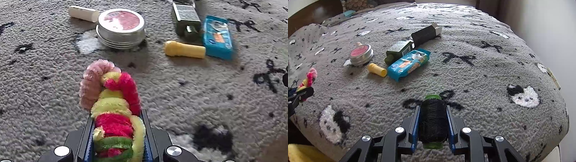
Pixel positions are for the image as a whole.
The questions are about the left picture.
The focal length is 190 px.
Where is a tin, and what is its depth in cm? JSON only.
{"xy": [121, 28], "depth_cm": 24.2}
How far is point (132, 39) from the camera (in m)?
0.242
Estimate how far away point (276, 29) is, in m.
0.319
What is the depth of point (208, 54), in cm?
24.3
